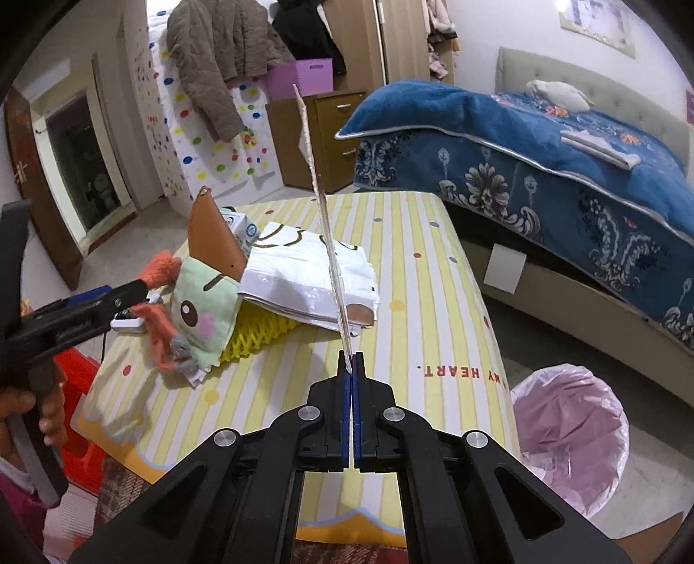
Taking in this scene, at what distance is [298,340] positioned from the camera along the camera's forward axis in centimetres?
23.8

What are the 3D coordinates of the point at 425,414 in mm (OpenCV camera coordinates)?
(55, 87, 176)

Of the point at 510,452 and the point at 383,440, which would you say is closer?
the point at 383,440

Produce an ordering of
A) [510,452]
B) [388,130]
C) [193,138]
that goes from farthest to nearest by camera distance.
[193,138]
[388,130]
[510,452]

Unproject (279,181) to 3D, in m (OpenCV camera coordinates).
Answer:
(-0.475, -0.763, 1.651)

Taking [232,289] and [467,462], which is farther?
[232,289]

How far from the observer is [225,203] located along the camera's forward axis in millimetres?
1417

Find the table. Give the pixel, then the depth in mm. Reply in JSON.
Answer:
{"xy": [434, 304], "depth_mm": 252}

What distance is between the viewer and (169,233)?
1.513 metres

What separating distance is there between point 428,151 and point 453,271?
1.071ft

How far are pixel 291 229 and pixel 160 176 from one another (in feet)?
6.699

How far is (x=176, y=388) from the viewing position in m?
0.207

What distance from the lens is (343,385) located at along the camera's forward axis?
96mm

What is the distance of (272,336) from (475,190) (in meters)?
0.466

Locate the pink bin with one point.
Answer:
[573,438]

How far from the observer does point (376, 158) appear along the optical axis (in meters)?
0.569

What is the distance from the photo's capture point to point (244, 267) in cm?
22.1

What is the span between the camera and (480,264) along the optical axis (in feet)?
1.860

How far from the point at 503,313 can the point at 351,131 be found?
26.61 inches
